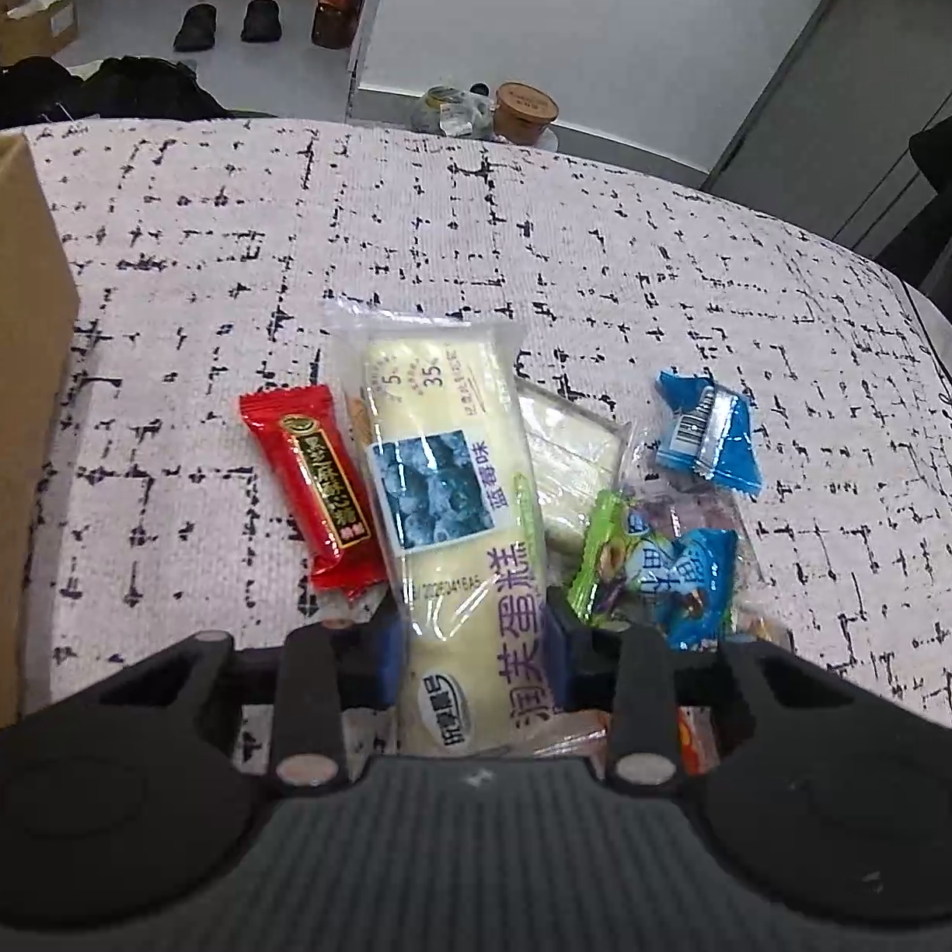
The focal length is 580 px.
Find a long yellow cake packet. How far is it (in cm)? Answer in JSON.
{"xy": [446, 513], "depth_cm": 14.3}
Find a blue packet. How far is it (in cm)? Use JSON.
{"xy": [706, 439], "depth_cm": 21.3}
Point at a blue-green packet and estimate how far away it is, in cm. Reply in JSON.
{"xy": [671, 575], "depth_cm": 17.1}
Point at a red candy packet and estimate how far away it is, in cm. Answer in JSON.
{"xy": [314, 489], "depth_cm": 17.1}
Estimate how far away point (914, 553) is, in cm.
24.1
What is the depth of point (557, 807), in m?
0.053
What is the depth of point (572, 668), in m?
0.100
